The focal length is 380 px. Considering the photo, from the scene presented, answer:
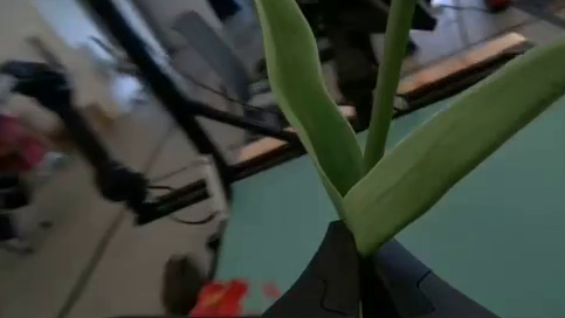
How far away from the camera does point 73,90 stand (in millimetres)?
921

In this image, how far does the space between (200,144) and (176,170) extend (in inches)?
106.48

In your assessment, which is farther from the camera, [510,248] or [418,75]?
[418,75]

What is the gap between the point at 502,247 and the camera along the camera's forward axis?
0.462m

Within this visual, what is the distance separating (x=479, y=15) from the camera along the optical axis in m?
3.092

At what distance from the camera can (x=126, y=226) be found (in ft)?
10.032

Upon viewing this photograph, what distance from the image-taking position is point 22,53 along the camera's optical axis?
16.188 feet

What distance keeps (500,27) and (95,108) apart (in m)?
4.921

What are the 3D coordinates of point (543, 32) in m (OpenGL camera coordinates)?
(1.763, 0.862, -2.422)

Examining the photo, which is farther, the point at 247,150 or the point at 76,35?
the point at 76,35

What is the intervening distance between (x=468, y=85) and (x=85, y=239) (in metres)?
3.242

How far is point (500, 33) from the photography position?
2695 mm

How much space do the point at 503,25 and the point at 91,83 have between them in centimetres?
499.1

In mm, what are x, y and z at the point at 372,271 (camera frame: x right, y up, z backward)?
(19, -24, -79)

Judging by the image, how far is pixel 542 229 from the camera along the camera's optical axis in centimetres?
45.3

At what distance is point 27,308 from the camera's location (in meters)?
2.762

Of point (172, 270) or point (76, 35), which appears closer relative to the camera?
point (172, 270)
